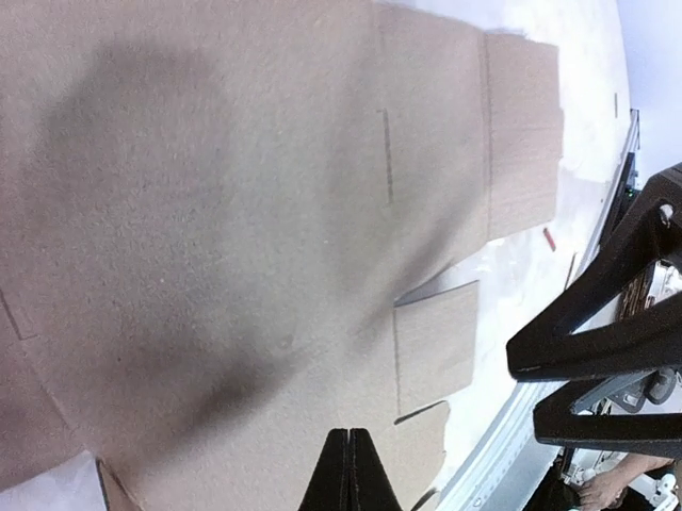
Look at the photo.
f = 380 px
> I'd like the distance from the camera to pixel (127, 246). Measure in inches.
2.9 in.
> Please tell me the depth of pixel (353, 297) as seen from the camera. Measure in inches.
4.8 in.
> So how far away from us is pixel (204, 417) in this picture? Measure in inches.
3.8 in.
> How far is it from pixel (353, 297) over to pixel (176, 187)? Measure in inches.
2.6 in.
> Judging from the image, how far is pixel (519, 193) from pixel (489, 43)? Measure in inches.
3.2 in.
